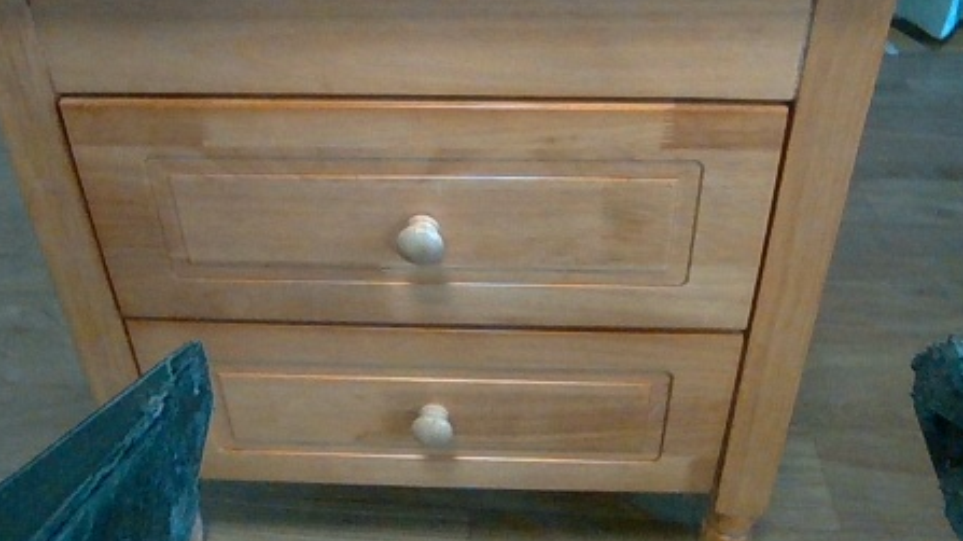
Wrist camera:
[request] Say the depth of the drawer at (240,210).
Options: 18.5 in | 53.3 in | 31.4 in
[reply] 18.5 in
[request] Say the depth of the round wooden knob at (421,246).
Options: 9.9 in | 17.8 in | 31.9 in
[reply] 17.8 in
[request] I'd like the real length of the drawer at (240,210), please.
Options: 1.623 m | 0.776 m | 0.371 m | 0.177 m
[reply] 0.371 m
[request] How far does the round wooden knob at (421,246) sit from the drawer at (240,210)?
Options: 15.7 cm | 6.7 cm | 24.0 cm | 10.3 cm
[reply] 10.3 cm
